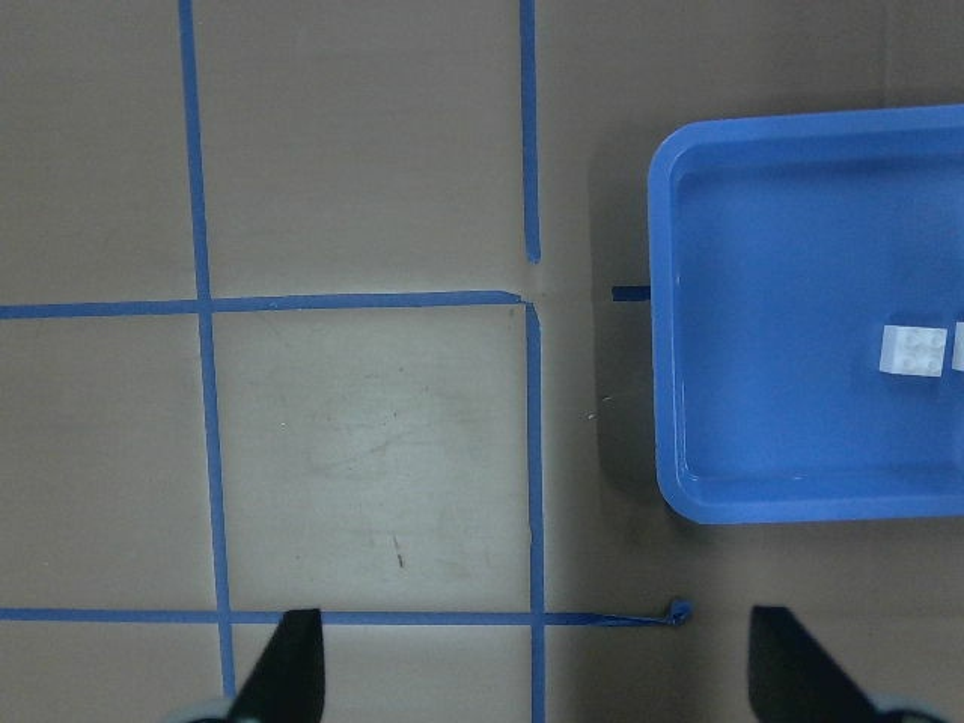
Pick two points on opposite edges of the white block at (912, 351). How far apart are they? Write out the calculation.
Real size ~ 3.1 cm
Edges: (911, 373), (915, 327)
Apparent size = sqrt((915 - 911)**2 + (373 - 327)**2) = 46 px
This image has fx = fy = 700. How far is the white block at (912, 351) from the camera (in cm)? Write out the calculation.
Depth = focal length * real size / apparent size = 700 * 3.1 / 46 = 47.2 cm
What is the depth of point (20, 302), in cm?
52.6
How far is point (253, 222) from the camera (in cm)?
50.7
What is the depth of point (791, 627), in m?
0.133
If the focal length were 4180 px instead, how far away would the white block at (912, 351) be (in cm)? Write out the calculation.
Depth = focal length * real size / apparent size = 4180 * 3.1 / 46 = 281.7 cm
